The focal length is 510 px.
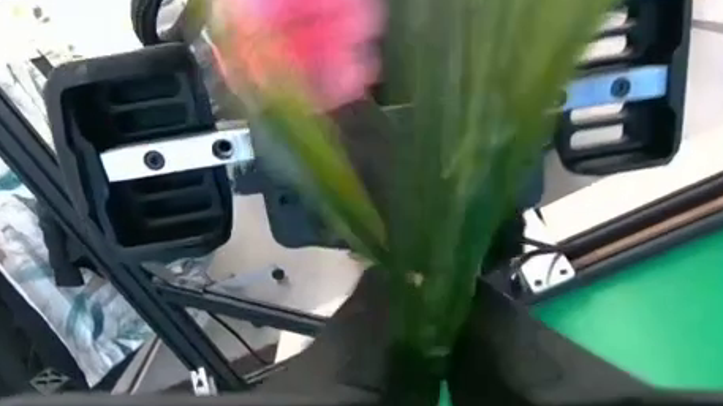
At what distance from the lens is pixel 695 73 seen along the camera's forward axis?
8.227 feet

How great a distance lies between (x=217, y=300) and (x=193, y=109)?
0.475 meters

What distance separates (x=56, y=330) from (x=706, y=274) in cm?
276.3

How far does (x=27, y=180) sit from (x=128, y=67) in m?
0.492

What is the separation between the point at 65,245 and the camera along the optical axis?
2.432 metres

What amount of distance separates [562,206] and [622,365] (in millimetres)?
285

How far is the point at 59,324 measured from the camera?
251.3 centimetres

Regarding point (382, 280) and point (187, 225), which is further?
point (187, 225)

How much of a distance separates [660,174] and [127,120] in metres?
0.673

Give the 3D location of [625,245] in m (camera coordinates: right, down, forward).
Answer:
(0.298, 0.048, 0.579)

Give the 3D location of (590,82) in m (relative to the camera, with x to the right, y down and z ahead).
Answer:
(0.069, -0.036, 0.154)

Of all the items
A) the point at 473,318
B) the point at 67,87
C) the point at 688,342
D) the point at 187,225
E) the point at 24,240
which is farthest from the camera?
the point at 24,240

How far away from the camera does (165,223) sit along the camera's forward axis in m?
0.167

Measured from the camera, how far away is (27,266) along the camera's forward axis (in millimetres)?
2479

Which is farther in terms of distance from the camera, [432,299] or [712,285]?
[712,285]

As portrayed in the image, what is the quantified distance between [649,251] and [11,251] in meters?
2.736

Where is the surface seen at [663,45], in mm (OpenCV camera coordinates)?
(93, -48, 156)

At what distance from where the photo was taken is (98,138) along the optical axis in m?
0.154

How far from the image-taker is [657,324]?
488mm

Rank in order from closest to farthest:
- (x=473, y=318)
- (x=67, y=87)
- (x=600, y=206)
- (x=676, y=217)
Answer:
(x=473, y=318)
(x=67, y=87)
(x=676, y=217)
(x=600, y=206)

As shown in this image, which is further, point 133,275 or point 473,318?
point 133,275

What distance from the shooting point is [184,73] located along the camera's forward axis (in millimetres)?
151

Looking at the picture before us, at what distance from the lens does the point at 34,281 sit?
248.0 centimetres
